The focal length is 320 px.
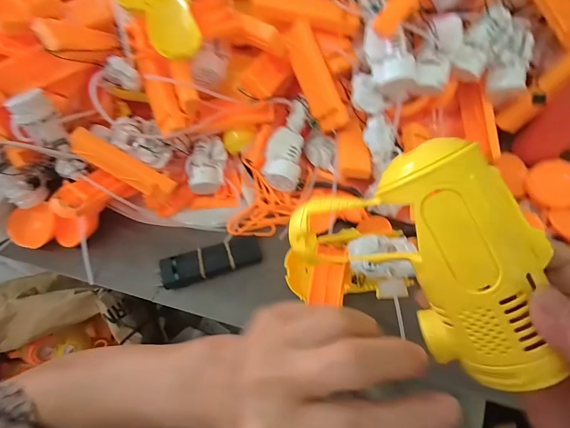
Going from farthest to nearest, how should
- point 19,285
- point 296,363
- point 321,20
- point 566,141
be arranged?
point 19,285
point 566,141
point 321,20
point 296,363

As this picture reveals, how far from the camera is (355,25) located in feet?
1.08

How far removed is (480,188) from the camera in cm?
15.3

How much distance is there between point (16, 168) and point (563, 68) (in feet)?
1.96

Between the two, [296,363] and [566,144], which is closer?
[296,363]

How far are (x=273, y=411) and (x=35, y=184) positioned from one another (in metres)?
0.37

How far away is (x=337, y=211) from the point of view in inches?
14.46

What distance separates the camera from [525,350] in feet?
0.51

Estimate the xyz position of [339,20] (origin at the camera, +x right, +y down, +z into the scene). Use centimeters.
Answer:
(5.6, -19.9, 32.7)

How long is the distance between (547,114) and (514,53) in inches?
3.36

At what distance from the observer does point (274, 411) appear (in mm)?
131

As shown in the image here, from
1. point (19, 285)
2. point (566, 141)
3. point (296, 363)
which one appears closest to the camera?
point (296, 363)

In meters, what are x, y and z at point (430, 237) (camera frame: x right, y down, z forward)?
(0.074, 0.012, 0.161)

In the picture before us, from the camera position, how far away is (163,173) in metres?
0.35

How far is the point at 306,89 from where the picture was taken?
344 mm

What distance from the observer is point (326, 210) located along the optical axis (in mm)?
363

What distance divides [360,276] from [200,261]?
0.17 meters

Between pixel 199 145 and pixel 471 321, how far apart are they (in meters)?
0.33

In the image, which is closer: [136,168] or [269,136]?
[136,168]

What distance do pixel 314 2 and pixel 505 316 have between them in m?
0.32

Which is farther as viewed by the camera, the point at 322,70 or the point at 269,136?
the point at 269,136

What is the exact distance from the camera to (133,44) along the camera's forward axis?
31.6 cm

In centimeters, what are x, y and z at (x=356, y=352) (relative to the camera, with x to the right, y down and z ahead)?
(2.9, 5.6, 12.9)
